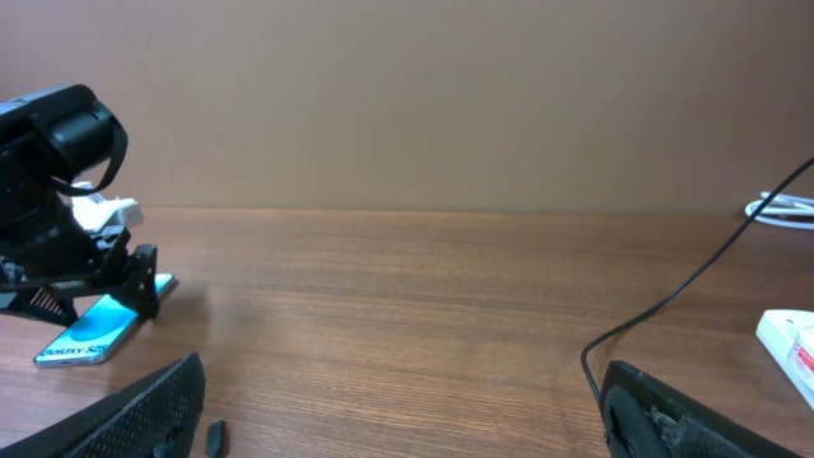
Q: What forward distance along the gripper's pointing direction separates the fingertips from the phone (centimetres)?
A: 23.1 centimeters
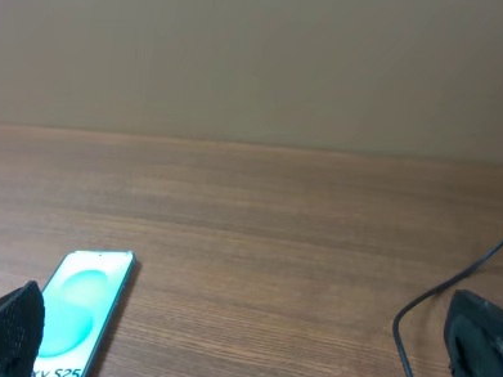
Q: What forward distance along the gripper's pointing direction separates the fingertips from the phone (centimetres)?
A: 20.6 centimeters
